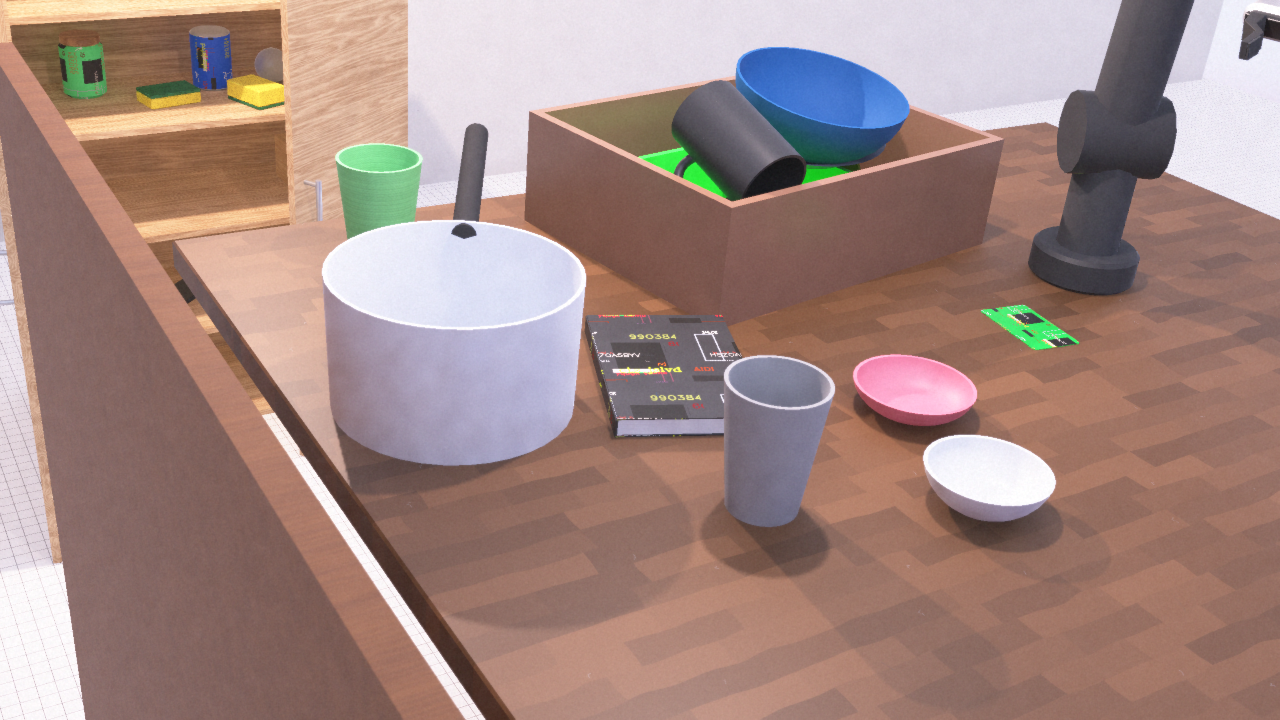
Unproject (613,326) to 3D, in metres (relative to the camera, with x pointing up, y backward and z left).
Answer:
(0.030, -1.197, 0.023)

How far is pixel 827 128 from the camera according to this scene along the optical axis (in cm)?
134.3

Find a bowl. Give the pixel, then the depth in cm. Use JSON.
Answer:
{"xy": [914, 389], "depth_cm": 116.3}

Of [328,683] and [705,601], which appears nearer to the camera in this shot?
[328,683]

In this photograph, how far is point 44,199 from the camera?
3.411ft

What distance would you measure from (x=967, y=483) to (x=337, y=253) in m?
0.517

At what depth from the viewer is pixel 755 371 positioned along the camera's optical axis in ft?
3.211

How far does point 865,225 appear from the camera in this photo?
133.0 cm

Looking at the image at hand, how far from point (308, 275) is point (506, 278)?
0.242 m

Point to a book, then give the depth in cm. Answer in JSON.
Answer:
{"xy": [662, 372], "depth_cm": 112.9}

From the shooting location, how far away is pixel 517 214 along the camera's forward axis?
4.765 feet

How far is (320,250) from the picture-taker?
133.0cm

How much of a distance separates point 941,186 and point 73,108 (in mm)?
1732

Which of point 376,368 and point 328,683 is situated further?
point 376,368

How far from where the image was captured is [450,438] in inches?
39.24

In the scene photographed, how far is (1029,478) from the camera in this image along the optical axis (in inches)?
40.37

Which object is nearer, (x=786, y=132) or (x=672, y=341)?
(x=672, y=341)

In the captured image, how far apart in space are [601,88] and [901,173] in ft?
9.674

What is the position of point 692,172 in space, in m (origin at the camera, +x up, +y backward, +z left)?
(0.203, -1.470, -0.057)
